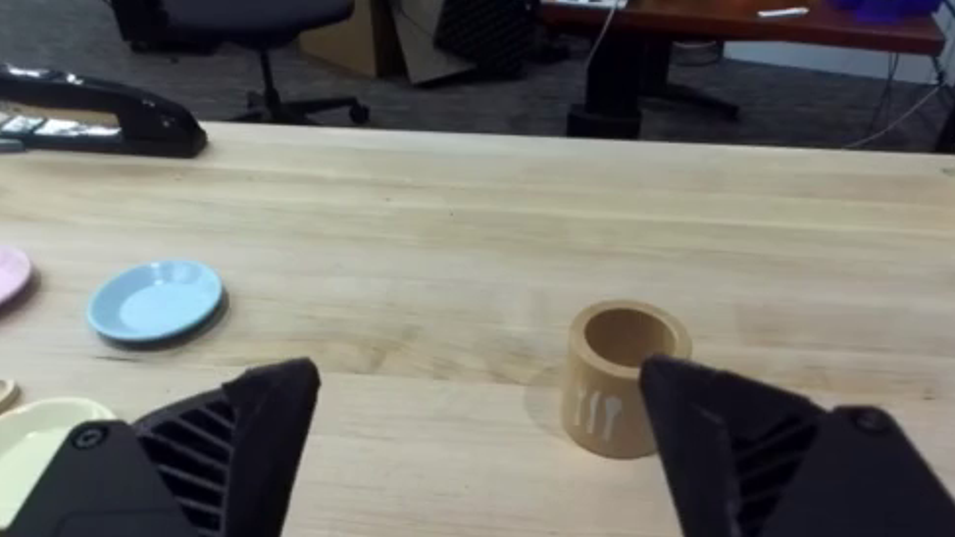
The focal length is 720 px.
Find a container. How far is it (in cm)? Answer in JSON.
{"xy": [624, 379], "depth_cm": 32.8}
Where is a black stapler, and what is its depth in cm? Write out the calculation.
Position in the image: (95, 108)
Endpoints: (3, 105), (198, 124)
Span in pixels = √((198 - 3)² + (124 - 105)²) = 196 px
Physical span ≈ 16.0 cm
Depth = focal length · physical span / span in pixels = 720 · 16.0 / 196 = 58.8 cm
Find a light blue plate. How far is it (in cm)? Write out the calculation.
Position in the image: (153, 300)
Endpoints: (93, 329), (218, 278)
Span in pixels = √((218 - 93)² + (329 - 278)²) = 135 px
Physical span ≈ 7.7 cm
Depth = focal length · physical span / span in pixels = 720 · 7.7 / 135 = 41.1 cm
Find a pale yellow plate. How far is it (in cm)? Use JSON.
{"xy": [18, 461], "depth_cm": 35.2}
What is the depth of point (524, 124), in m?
2.662
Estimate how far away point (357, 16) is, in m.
2.867
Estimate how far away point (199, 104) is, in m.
2.891
